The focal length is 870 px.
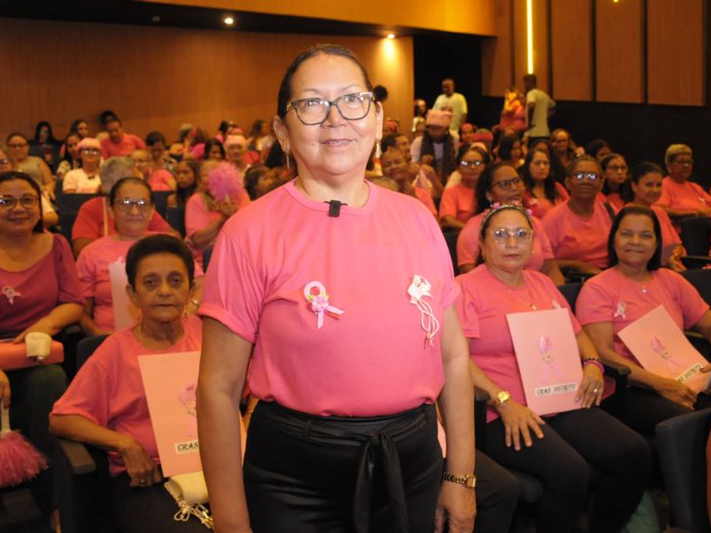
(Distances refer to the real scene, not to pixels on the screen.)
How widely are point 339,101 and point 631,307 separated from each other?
252 cm

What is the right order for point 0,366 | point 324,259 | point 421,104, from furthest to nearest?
1. point 421,104
2. point 0,366
3. point 324,259

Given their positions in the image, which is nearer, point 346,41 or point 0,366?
point 0,366

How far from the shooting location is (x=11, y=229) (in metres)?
3.84

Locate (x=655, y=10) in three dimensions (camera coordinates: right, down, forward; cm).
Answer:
(397, -339, 1143)

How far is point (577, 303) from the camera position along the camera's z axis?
3.79 metres

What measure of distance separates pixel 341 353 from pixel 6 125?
13276mm

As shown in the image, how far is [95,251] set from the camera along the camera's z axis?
431cm

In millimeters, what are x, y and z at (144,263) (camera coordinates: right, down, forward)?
(-727, -10, 2992)

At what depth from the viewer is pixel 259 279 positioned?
5.29 feet

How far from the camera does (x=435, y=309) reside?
169 centimetres

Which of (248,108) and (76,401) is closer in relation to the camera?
(76,401)

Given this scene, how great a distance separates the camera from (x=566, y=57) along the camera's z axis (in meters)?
13.5

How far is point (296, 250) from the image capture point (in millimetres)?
1606

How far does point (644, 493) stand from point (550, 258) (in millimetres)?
2066

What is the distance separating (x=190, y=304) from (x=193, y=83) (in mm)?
12300

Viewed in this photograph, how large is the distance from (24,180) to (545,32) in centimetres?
1164

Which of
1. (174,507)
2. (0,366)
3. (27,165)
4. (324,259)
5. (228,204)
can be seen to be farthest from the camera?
(27,165)

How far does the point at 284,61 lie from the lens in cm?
1611

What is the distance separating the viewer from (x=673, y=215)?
6.83m

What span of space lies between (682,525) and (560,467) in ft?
2.56

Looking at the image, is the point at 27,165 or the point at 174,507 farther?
the point at 27,165

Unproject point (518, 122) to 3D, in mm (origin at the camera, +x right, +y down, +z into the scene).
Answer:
(2505, -2209, 13273)
